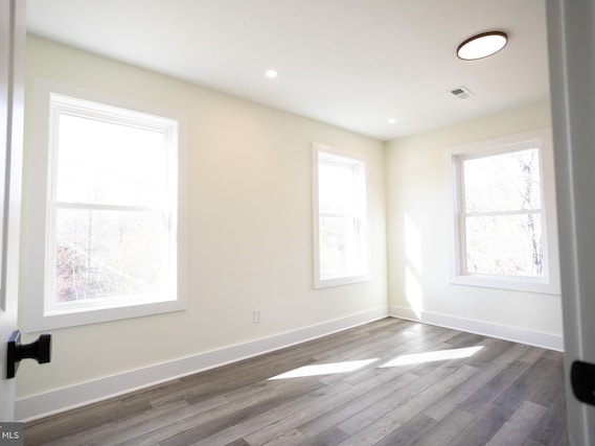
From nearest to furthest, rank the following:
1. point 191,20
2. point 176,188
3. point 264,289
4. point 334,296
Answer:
point 191,20 → point 176,188 → point 264,289 → point 334,296

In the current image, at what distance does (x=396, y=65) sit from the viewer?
101 inches

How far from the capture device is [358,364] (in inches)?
111

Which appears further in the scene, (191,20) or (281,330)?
(281,330)

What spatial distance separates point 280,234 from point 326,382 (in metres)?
1.52

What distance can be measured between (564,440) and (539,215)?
7.94ft

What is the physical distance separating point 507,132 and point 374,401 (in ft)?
10.8

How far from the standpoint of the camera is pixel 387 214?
4.64m

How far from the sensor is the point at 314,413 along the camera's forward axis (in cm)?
201

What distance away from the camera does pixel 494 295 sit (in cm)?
366

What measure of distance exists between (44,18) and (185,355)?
2626mm

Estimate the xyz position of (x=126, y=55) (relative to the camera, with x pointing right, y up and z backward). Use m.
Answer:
(-1.33, 1.29, -2.26)

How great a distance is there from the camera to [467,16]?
1.98 m

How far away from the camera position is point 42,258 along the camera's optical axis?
6.41 ft

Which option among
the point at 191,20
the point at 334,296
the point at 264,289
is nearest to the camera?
the point at 191,20

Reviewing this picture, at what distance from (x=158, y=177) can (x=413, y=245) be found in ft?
11.3

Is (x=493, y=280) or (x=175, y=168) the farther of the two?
(x=493, y=280)

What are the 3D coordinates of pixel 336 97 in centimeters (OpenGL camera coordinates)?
(39, 130, -312)

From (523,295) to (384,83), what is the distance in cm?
281

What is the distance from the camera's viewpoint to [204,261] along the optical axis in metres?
2.71

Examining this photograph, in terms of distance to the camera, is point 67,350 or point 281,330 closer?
point 67,350

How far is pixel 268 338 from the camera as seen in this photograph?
3.11 meters

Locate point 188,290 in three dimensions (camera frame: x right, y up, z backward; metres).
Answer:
(-0.96, -0.60, -2.59)
